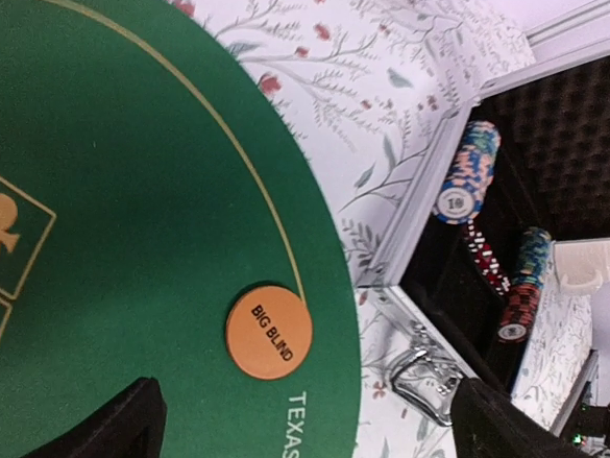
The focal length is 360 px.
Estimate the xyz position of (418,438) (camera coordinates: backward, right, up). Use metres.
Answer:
(-0.234, 0.088, -0.163)

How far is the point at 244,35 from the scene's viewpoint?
198mm

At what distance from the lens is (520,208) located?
321mm

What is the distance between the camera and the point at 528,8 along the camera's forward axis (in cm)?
50.3

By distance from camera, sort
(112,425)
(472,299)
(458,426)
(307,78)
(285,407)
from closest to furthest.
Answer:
(112,425) → (458,426) → (285,407) → (307,78) → (472,299)

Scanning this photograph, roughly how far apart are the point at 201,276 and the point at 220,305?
17 millimetres

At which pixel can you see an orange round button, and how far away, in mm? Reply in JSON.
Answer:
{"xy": [269, 332], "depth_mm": 177}

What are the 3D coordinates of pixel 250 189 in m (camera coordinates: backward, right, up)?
(-0.185, -0.029, 0.021)

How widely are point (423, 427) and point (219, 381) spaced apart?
0.576 feet

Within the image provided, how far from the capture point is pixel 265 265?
184mm

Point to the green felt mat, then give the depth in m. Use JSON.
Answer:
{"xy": [132, 185], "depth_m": 0.151}

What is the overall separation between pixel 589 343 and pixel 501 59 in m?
0.59

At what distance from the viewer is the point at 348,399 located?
0.20 metres

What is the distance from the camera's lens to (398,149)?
261mm

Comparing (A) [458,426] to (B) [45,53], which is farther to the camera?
(B) [45,53]

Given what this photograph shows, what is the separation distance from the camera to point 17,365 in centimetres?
11.0

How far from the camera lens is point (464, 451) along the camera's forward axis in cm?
8.1

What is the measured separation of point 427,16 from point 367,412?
15.36 inches

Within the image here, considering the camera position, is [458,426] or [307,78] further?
[307,78]
